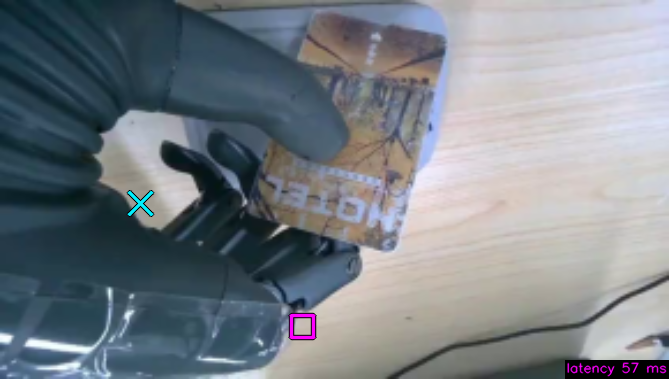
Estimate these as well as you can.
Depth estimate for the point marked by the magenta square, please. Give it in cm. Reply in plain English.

The point marked by the magenta square has a depth from the camera of 27.6 cm.

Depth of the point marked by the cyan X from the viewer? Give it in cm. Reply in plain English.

The depth of the point marked by the cyan X is 20.9 cm.

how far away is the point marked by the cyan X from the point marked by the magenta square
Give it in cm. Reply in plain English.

A string stretched from the point marked by the magenta square to the point marked by the cyan X would measure 15.4 cm.

